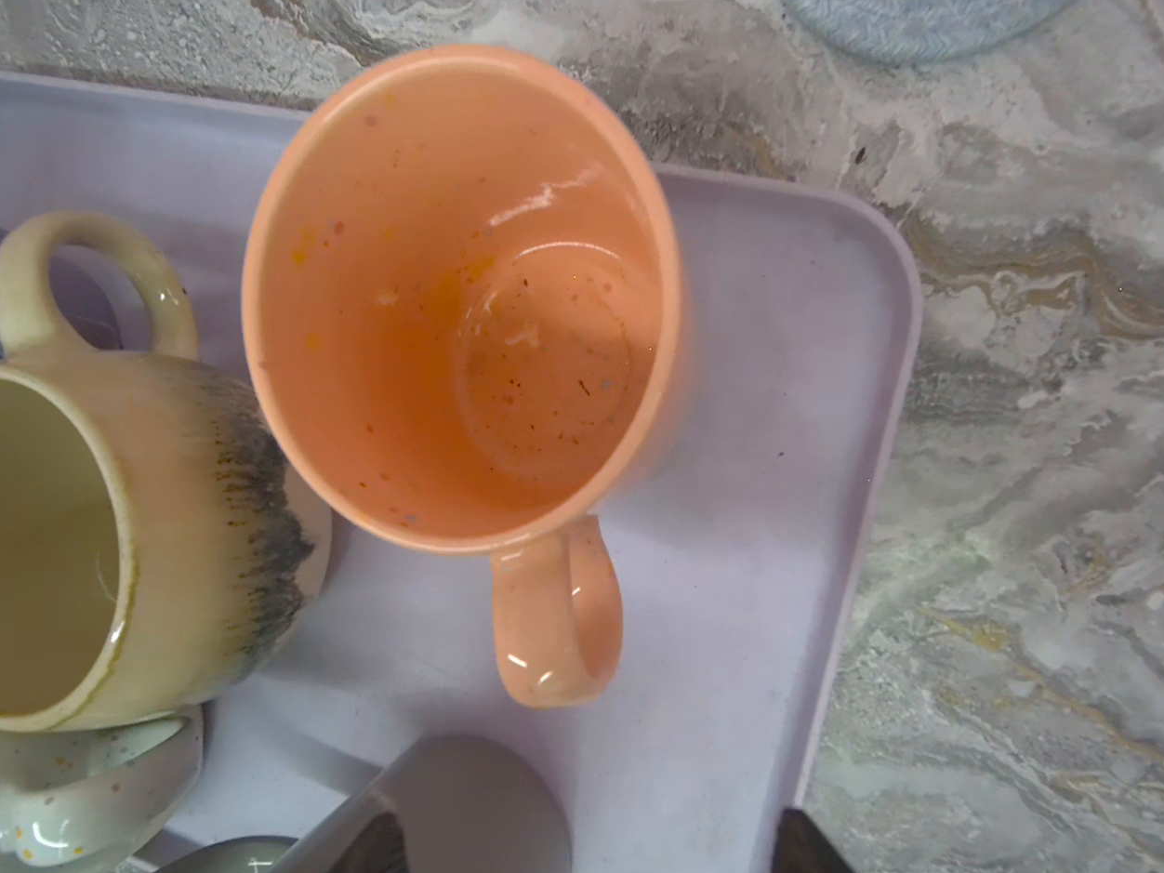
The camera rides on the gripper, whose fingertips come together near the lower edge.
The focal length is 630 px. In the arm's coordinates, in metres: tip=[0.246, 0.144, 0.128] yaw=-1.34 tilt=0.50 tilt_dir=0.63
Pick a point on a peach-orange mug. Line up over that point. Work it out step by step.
Peach-orange mug: pixel (464, 273)
Where the gripper would land: (654, 656)
Gap right in the image ≈ -0.057 m
Gap up in the image ≈ 0.114 m
Image right, in the arm's axes = (cos(yaw), sin(yaw)) = (cos(-1.34), sin(-1.34)) = (0.229, -0.973)
Image up, in the arm's axes = (-sin(yaw), cos(yaw)) = (0.973, 0.229)
Move = gap right × image right + gap up × image up = -0.057 × (0.229, -0.973) + 0.114 × (0.973, 0.229) = (0.098, 0.082) m
Target = tip + move = (0.246, 0.144) + (0.098, 0.082) = (0.344, 0.226) m
Distance to move = √(0.098² + 0.082²) = 0.128 m
Lined up to begin with (within 0.02 m)? 0.128 ≥ 0.02, so no
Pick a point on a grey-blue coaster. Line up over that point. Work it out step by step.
Grey-blue coaster: pixel (892, 2)
Where the gripper would land: (654, 656)
Gap right in the image ≈ 0.068 m
Gap up in the image ≈ 0.184 m
Image right, in the arm's axes = (cos(yaw), sin(yaw)) = (cos(-1.34), sin(-1.34)) = (0.229, -0.973)
Image up, in the arm's axes = (-sin(yaw), cos(yaw)) = (0.973, 0.229)
Move = gap right × image right + gap up × image up = 0.068 × (0.229, -0.973) + 0.184 × (0.973, 0.229) = (0.195, -0.024) m
Target = tip + move = (0.246, 0.144) + (0.195, -0.024) = (0.441, 0.120) m
Distance to move = √(0.195² + (-0.024)²) = 0.196 m
Lined up to begin with (within 0.02 m)? 0.196 ≥ 0.02, so no
